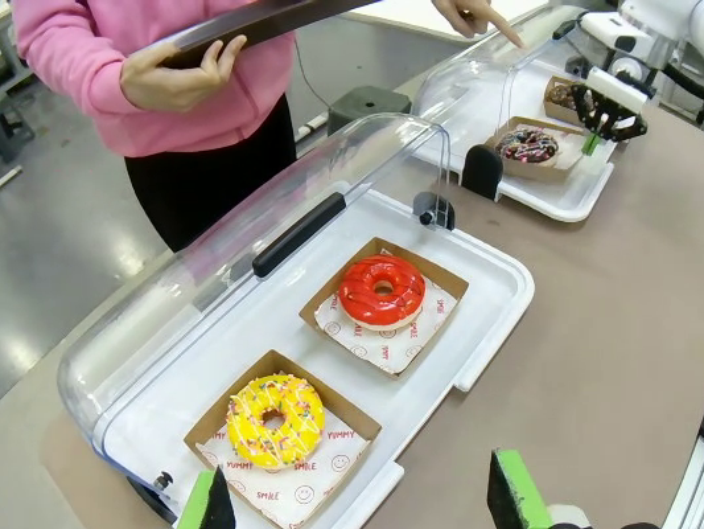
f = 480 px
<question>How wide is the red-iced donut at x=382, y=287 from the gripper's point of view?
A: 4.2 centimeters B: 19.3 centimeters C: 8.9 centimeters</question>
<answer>C</answer>
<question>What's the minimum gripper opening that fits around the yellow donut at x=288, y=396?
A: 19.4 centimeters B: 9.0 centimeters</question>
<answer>B</answer>
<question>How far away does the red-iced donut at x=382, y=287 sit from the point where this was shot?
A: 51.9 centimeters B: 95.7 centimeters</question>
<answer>A</answer>
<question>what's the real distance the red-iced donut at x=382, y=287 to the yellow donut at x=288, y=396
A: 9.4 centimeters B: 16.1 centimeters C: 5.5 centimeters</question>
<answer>B</answer>
